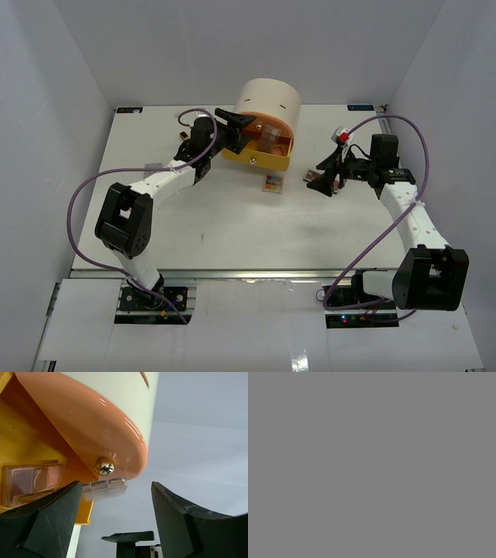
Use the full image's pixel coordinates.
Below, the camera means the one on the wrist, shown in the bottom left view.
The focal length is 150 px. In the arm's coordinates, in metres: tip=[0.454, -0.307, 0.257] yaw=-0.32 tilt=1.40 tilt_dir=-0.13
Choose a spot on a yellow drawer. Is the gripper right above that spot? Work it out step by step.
Yellow drawer: pixel (27, 441)
Spot straight below the gripper: (7, 469)
Offset right in the picture ≈ 0.045 m
Offset up in the picture ≈ 0.008 m
Picture right, in the arm's axes = (cos(yaw), sin(yaw)) = (cos(-0.32), sin(-0.32)) = (0.949, -0.315)
Picture up, in the arm's axes = (-sin(yaw), cos(yaw)) = (0.315, 0.949)
Move = offset right * picture right + offset up * picture up = 0.045 * (0.949, -0.315) + 0.008 * (0.315, 0.949) = (0.045, -0.007) m
Goal = tip + move = (0.454, -0.307) + (0.045, -0.007) = (0.499, -0.314) m
Distance to move = sqrt(0.045^2 + (-0.007)^2) = 0.046 m
Lined up (within 0.02 m)? 0.046 >= 0.02, so no
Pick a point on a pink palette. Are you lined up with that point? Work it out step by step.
Pink palette: pixel (33, 482)
Spot straight below the gripper: (7, 469)
Offset right in the picture ≈ 0.020 m
Offset up in the picture ≈ -0.041 m
Picture right, in the arm's axes = (cos(yaw), sin(yaw)) = (cos(-0.32), sin(-0.32)) = (0.949, -0.315)
Picture up, in the arm's axes = (-sin(yaw), cos(yaw)) = (0.315, 0.949)
Move = offset right * picture right + offset up * picture up = 0.020 * (0.949, -0.315) + (-0.041) * (0.315, 0.949) = (0.006, -0.045) m
Goal = tip + move = (0.454, -0.307) + (0.006, -0.045) = (0.460, -0.352) m
Distance to move = sqrt(0.006^2 + (-0.045)^2) = 0.045 m
Lined up (within 0.02 m)? 0.045 >= 0.02, so no
